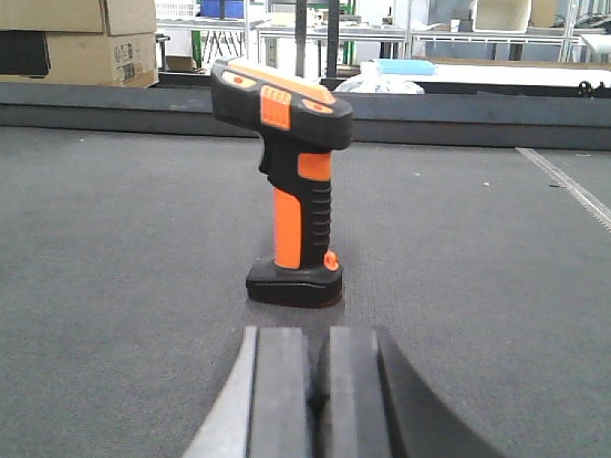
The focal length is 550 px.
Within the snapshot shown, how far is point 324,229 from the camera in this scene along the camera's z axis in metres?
0.43

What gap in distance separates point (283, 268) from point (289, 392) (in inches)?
13.78

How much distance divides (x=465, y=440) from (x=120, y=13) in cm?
108.4

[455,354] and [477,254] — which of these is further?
[477,254]

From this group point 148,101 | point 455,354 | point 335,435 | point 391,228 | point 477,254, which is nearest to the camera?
point 335,435

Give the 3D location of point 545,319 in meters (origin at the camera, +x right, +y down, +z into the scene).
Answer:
(0.188, 0.071, 0.430)

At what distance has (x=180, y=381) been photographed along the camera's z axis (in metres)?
0.36

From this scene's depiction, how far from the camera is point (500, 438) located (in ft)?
1.03

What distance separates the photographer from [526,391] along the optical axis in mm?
352

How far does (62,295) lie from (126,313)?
0.07 m

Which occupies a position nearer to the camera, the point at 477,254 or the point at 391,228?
the point at 477,254

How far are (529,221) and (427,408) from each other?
579mm

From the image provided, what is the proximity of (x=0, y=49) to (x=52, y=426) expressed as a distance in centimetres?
89.6

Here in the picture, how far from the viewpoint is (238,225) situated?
0.60 meters

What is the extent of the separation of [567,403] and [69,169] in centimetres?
69.0

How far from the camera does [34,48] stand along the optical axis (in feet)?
3.25

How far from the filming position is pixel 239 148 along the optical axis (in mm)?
904

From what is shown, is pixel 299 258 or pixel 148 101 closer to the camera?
pixel 299 258

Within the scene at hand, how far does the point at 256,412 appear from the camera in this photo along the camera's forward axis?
89mm

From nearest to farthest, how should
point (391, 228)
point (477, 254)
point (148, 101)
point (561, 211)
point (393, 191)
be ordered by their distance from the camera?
point (477, 254) → point (391, 228) → point (561, 211) → point (393, 191) → point (148, 101)

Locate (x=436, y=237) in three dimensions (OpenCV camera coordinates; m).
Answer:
(0.138, 0.009, 0.576)

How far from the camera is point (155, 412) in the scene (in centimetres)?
33.2

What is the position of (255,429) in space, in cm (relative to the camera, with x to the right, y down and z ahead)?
(-0.8, 3.1, 8.5)
